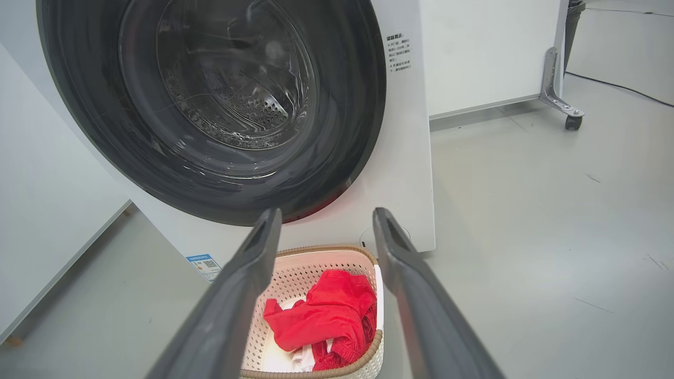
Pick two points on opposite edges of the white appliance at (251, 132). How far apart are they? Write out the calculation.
Physical span ≈ 62.1 cm
Endpoints: (75, 132), (428, 132)
Span in the image = 428 - 75 = 353 px
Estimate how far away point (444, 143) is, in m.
1.037
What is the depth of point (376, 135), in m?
0.417
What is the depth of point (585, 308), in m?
0.428
